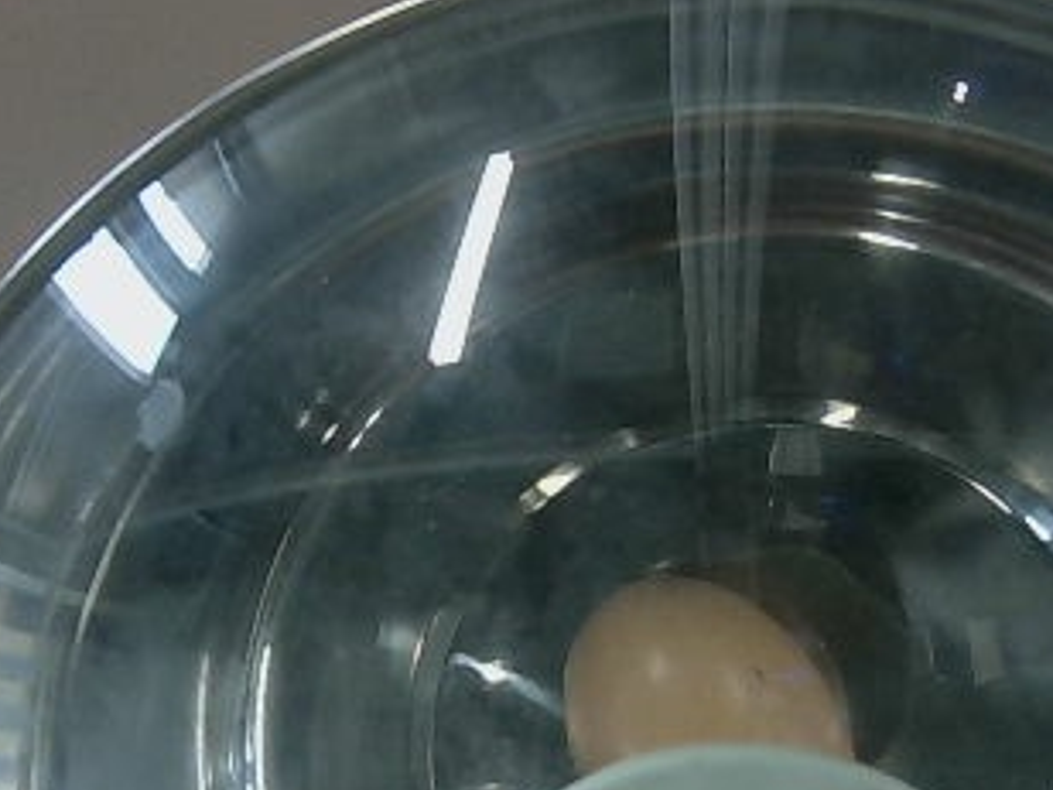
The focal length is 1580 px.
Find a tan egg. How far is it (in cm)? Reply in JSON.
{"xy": [675, 661], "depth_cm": 25.0}
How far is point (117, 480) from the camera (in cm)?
21.8
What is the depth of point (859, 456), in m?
0.267
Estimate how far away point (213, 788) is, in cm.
25.5
